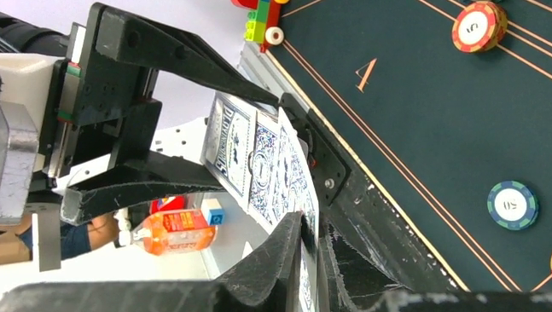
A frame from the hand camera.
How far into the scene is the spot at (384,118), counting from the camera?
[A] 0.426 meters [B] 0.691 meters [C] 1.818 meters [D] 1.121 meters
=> A
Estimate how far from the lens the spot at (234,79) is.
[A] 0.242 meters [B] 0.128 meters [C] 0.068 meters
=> A
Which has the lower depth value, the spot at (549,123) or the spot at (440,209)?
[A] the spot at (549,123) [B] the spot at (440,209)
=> A
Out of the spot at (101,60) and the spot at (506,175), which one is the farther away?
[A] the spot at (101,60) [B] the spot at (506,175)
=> B
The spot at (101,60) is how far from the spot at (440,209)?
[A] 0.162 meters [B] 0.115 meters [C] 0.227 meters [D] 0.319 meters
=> D
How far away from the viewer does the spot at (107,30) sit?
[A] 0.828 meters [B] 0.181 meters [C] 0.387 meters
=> B
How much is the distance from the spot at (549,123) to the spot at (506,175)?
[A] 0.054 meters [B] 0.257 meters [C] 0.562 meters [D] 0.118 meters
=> A
